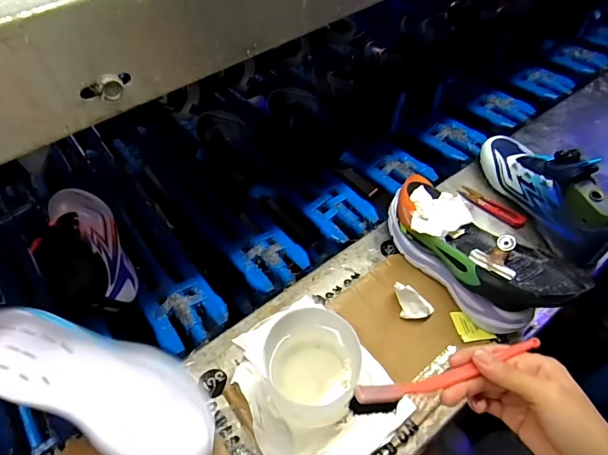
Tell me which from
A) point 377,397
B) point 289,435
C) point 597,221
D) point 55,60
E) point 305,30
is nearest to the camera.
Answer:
point 55,60

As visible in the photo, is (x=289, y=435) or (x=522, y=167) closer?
(x=289, y=435)

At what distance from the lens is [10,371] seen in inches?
15.33

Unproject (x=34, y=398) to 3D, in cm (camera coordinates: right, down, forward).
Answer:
(-24.8, 15.7, 38.6)

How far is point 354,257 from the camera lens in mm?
581

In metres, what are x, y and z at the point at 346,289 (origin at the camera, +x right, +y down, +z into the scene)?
(0.055, 0.081, 0.546)

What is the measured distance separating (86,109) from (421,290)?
1.378ft

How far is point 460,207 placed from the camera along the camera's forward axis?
536 millimetres

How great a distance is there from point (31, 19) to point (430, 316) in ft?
1.54

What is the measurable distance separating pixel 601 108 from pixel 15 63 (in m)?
0.88

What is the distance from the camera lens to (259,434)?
0.44 metres

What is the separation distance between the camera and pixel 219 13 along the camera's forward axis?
0.971 feet

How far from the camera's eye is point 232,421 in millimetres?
450

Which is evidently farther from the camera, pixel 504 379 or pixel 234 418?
pixel 234 418

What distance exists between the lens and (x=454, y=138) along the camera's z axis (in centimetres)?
77.3

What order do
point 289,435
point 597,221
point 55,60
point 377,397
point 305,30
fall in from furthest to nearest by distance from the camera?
1. point 597,221
2. point 289,435
3. point 305,30
4. point 377,397
5. point 55,60

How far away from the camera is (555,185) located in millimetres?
537

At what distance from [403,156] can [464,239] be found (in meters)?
0.26

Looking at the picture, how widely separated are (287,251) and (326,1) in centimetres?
36.1

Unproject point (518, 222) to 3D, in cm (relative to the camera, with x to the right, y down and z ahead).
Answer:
(31.0, -0.7, 60.6)

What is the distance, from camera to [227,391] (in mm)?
468

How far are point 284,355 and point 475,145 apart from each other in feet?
1.74

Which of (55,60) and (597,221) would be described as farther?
(597,221)
